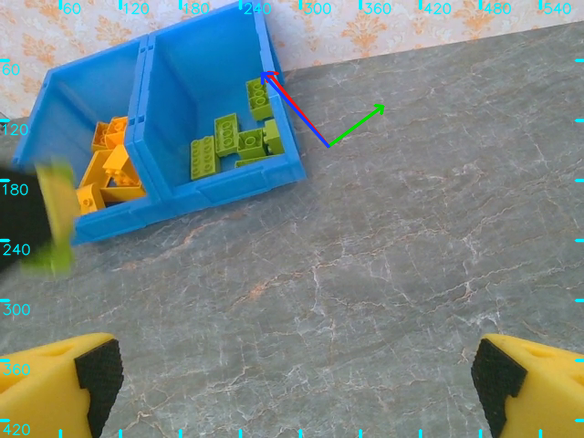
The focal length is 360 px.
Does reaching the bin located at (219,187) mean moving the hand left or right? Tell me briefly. To bring the tool in line with the bin located at (219,187), nudge it left.
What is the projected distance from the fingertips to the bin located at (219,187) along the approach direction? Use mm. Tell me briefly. The axial distance from the jaws to the bin located at (219,187) is 283 mm.
